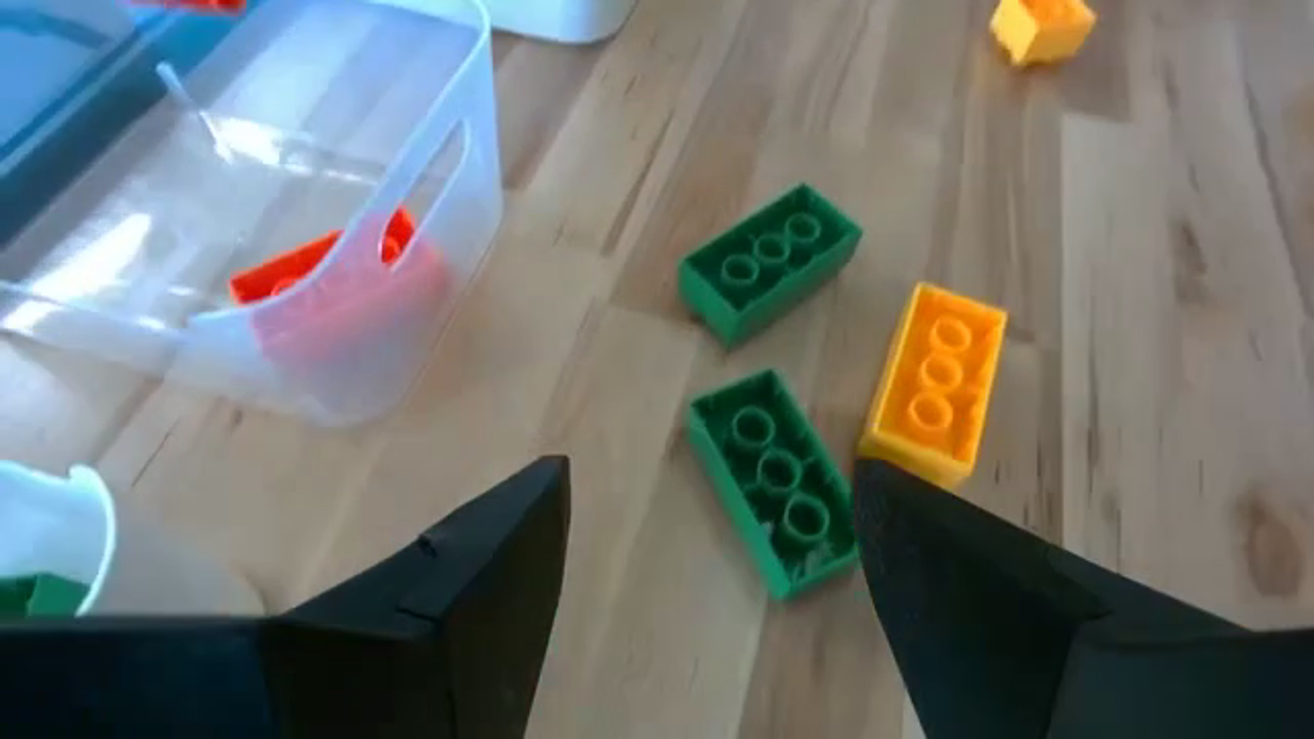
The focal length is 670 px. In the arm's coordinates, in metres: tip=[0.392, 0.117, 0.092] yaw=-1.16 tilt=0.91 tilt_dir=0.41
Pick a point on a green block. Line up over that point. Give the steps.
Green block: at (777, 481)
Spot straight below the gripper: (695, 624)
Error right in the image ≈ 0.026 m
Error up in the image ≈ 0.039 m
Image right, in the arm's axes = (cos(yaw), sin(yaw)) = (cos(-1.16), sin(-1.16)) = (0.399, -0.917)
Image up, in the arm's axes = (-sin(yaw), cos(yaw)) = (0.917, 0.399)
Move = error right × image right + error up × image up = 0.026 × (0.399, -0.917) + 0.039 × (0.917, 0.399) = (0.046, -0.008) m
New position = tip + move = (0.392, 0.117) + (0.046, -0.008) = (0.438, 0.109) m
Distance to move = √(0.046² + (-0.008)²) = 0.047 m
Lined up before the move (within 0.02 m)? 0.047 ≥ 0.02, so no
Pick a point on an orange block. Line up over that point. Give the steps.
Orange block: at (924, 428)
Spot straight below the gripper: (695, 624)
Error right in the image ≈ 0.072 m
Error up in the image ≈ 0.054 m
Image right, in the arm's axes = (cos(yaw), sin(yaw)) = (cos(-1.16), sin(-1.16)) = (0.399, -0.917)
Image up, in the arm's axes = (-sin(yaw), cos(yaw)) = (0.917, 0.399)
Move = error right × image right + error up × image up = 0.072 × (0.399, -0.917) + 0.054 × (0.917, 0.399) = (0.078, -0.044) m
New position = tip + move = (0.392, 0.117) + (0.078, -0.044) = (0.470, 0.073) m
Distance to move = √(0.078² + (-0.044)²) = 0.090 m
Lined up before the move (within 0.02 m)? 0.090 ≥ 0.02, so no
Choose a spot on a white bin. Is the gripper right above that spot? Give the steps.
White bin: at (70, 536)
Spot straight below the gripper: (695, 624)
Error right in the image ≈ -0.190 m
Error up in the image ≈ 0.022 m
Image right, in the arm's axes = (cos(yaw), sin(yaw)) = (cos(-1.16), sin(-1.16)) = (0.399, -0.917)
Image up, in the arm's axes = (-sin(yaw), cos(yaw)) = (0.917, 0.399)
Move = error right × image right + error up × image up = -0.190 × (0.399, -0.917) + 0.022 × (0.917, 0.399) = (-0.056, 0.183) m
New position = tip + move = (0.392, 0.117) + (-0.056, 0.183) = (0.336, 0.300) m
Distance to move = √((-0.056)² + 0.183²) = 0.191 m
Lined up (within 0.02 m)? 0.191 ≥ 0.02, so no
